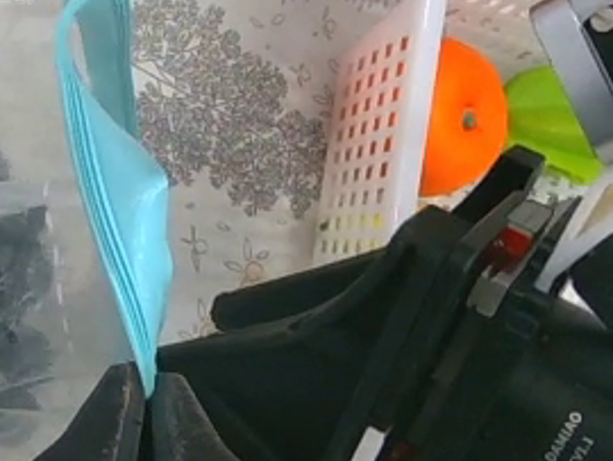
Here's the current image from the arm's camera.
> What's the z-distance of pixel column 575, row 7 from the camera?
8.1 inches.
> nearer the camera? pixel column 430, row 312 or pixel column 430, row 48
Pixel column 430, row 312.
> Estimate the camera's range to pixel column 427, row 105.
13.6 inches.
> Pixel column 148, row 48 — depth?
15.5 inches.
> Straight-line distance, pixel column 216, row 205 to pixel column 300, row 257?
2.1 inches.
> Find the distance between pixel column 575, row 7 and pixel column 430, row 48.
5.6 inches.
